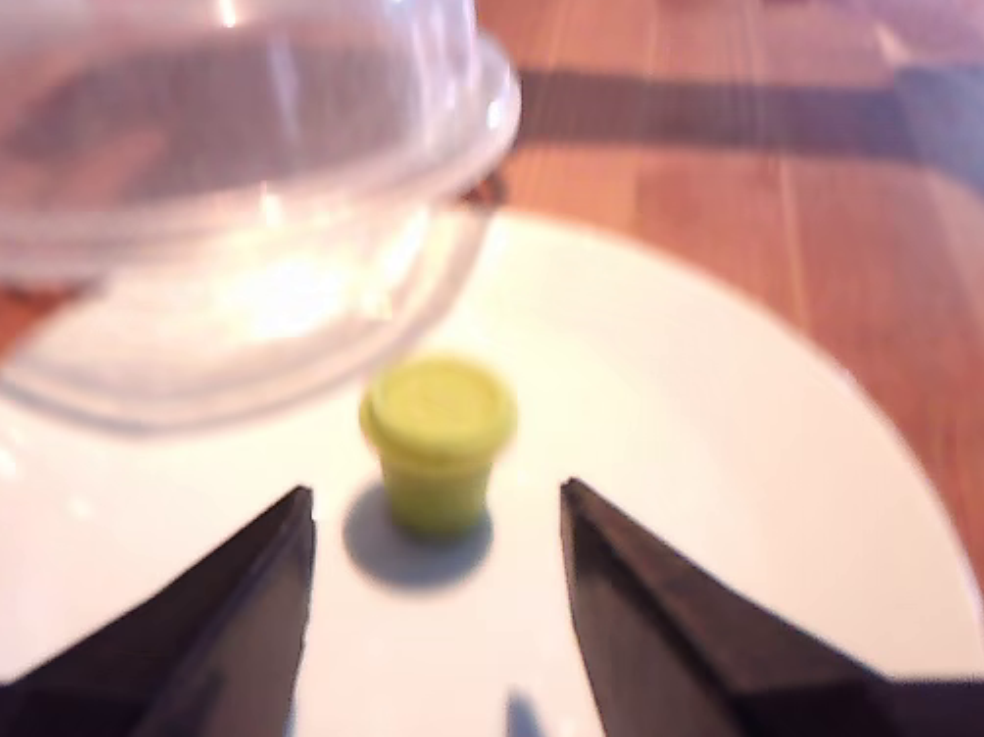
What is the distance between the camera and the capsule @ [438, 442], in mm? 165
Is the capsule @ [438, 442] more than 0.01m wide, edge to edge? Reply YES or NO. YES
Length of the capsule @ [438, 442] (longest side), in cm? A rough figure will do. 4
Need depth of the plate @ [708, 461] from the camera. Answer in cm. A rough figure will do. 20
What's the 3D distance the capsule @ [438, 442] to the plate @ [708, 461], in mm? 70
